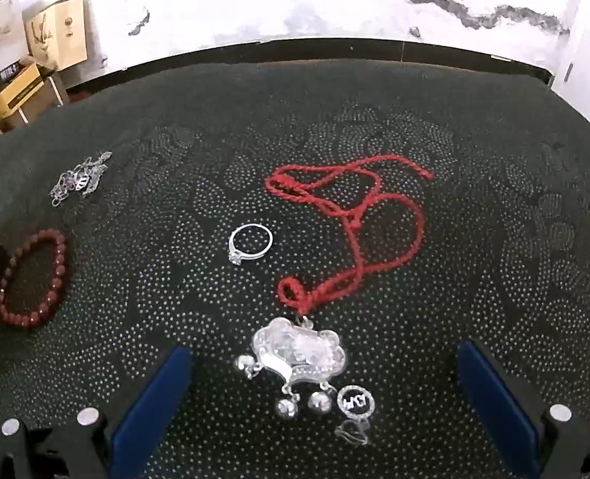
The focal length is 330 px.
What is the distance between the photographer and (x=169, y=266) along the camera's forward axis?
13.9 cm

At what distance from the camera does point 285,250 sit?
5.45 inches

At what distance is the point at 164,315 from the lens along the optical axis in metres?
0.124

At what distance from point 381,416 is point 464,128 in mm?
185

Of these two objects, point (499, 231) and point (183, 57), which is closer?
point (499, 231)

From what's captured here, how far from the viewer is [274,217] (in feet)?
0.492

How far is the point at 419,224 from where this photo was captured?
142 millimetres

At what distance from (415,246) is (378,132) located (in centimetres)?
8.6

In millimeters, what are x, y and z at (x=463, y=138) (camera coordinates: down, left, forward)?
(-66, -106, 181)

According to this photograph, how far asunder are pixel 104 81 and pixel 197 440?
175.5cm

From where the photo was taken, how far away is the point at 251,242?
0.467ft

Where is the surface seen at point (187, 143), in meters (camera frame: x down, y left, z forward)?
(-0.061, 0.070, 0.194)

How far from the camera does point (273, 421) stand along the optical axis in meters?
0.097

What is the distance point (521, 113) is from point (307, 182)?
19.8cm

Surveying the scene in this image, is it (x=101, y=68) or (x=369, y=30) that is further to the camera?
(x=101, y=68)

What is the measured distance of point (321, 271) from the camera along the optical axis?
131 millimetres

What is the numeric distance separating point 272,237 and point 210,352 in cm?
5.6

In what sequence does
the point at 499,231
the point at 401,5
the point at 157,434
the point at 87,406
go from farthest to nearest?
the point at 401,5 > the point at 499,231 > the point at 87,406 > the point at 157,434

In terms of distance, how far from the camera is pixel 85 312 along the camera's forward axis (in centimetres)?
12.8

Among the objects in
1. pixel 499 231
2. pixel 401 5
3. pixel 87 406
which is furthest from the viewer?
pixel 401 5

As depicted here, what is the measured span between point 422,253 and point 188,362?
0.105 meters

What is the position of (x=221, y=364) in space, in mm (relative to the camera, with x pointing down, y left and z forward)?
(45, 28, 111)

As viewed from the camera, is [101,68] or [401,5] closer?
[401,5]
